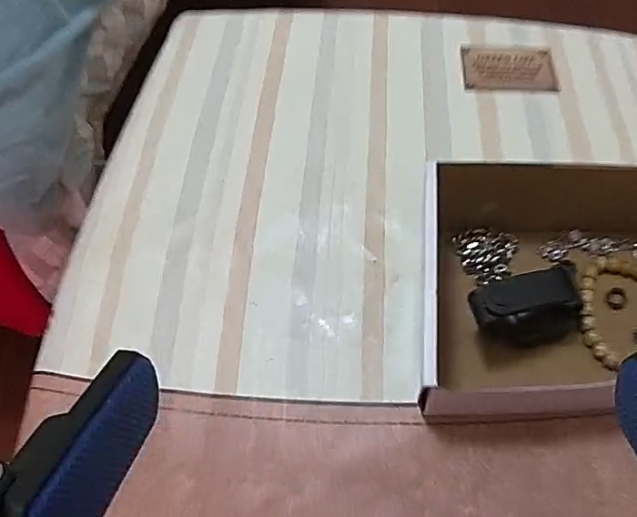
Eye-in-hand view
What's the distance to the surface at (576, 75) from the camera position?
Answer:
38.7 cm
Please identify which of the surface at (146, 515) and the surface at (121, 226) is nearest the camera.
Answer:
The surface at (146, 515)
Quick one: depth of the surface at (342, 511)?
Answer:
27.5 cm
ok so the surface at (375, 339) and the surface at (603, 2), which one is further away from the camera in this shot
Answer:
The surface at (603, 2)
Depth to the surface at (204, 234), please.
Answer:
36.1 cm
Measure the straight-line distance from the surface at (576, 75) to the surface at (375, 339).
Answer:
26.2 cm
